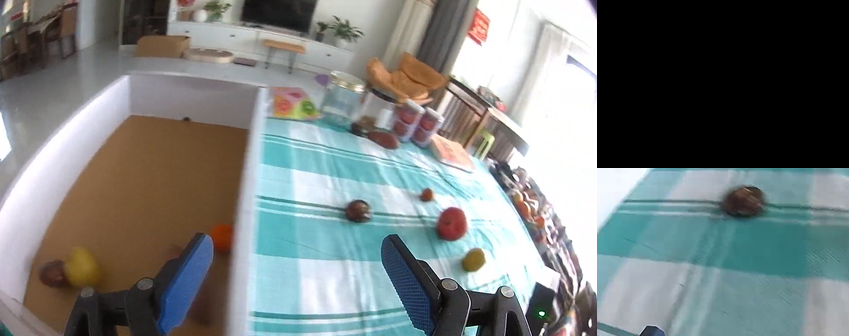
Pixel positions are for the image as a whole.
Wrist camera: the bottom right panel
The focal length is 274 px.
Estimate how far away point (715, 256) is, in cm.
24.8
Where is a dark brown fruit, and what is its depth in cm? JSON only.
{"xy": [743, 201], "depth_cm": 27.5}
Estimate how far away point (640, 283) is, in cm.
23.0
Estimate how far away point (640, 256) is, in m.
0.254
